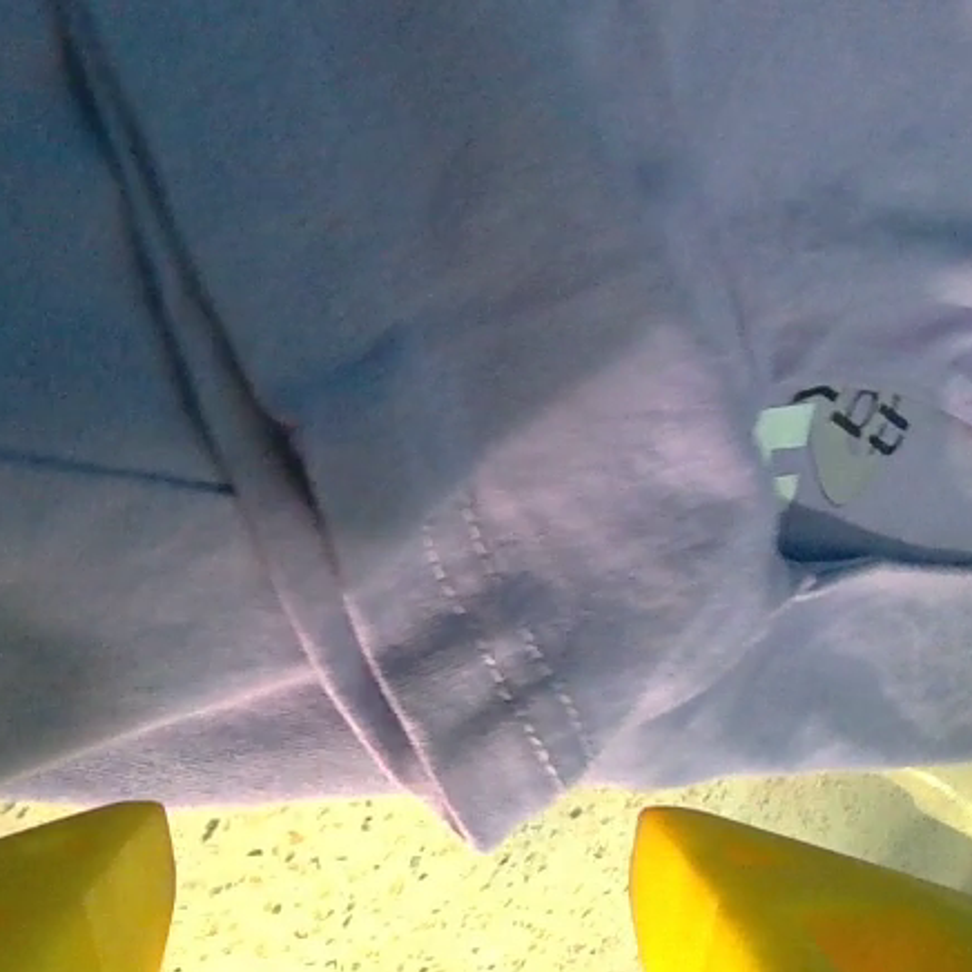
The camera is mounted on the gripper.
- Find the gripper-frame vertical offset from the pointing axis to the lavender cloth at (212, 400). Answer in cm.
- up 4.0cm
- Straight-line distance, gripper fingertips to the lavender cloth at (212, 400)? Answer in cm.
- 5.6cm
